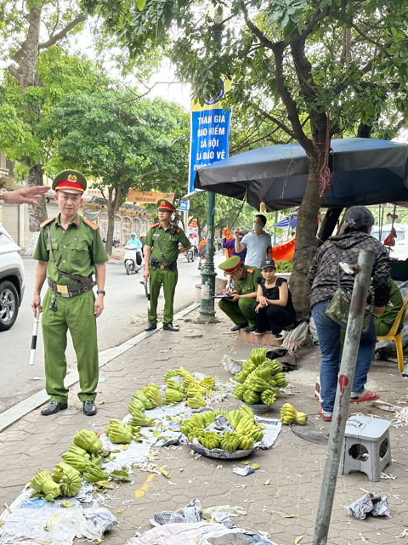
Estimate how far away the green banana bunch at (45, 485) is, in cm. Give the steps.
Edges: (33, 475), (54, 500)
Physical size ≈ 19.8 cm
Size in pixels = √((54 - 33)² + (500 - 475)²) = 33 px
Focal length ≈ 550 px
Distance = focal length · physical size / size in pixels = 550 · 19.8 / 33 = 330.0 cm
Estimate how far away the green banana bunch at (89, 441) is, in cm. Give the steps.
Edges: (76, 433), (101, 448)
Physical size ≈ 21.3 cm
Size in pixels = √((101 - 76)² + (448 - 433)²) = 29 px
Distance = focal length · physical size / size in pixels = 550 · 21.3 / 29 = 404.0 cm
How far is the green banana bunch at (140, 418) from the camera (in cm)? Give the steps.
Edges: (131, 418), (155, 421)
Physical size ≈ 20.3 cm
Size in pixels = √((155 - 131)² + (421 - 418)²) = 24 px
Distance = focal length · physical size / size in pixels = 550 · 20.3 / 24 = 465.2 cm
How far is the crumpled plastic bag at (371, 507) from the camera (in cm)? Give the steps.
Edges: (347, 508), (388, 502)
Physical size ≈ 24.2 cm
Size in pixels = √((388 - 347)² + (508 - 502)²) = 41 px
Distance = focal length · physical size / size in pixels = 550 · 24.2 / 41 = 324.6 cm
